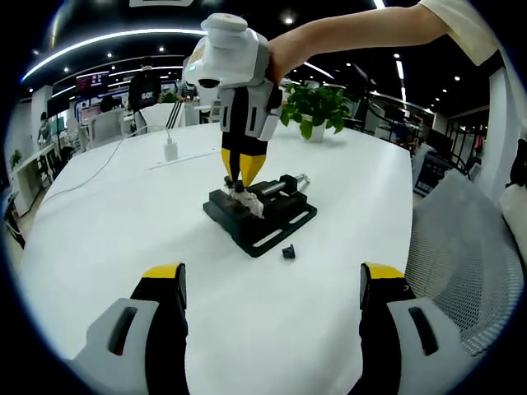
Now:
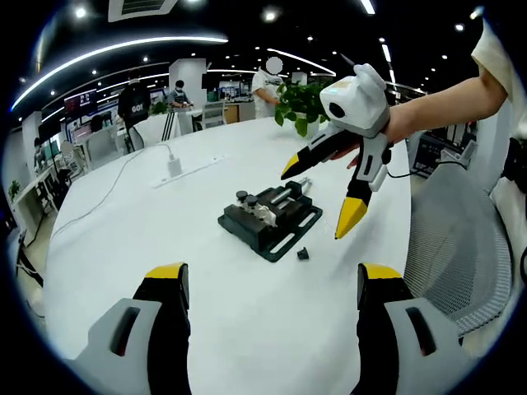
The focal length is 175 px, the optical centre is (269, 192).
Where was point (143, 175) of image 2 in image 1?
[140, 158]
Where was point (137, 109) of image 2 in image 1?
[147, 96]
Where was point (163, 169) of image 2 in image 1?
[159, 152]
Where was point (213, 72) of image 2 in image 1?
hidden
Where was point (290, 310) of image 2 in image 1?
[265, 313]
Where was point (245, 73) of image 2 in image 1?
hidden
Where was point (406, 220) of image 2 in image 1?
[405, 231]
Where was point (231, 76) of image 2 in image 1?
hidden
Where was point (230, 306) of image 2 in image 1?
[198, 298]
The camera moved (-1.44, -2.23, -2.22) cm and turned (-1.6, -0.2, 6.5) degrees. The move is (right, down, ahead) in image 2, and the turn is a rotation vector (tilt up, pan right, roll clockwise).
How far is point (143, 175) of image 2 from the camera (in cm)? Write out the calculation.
Match in image 1: (140, 158)
Lens distortion: too large to triangulate
Estimated depth ~ 49.8 cm
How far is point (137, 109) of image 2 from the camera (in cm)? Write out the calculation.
Match in image 1: (147, 96)
Lens distortion: too large to triangulate
Estimated depth ~ 153.3 cm
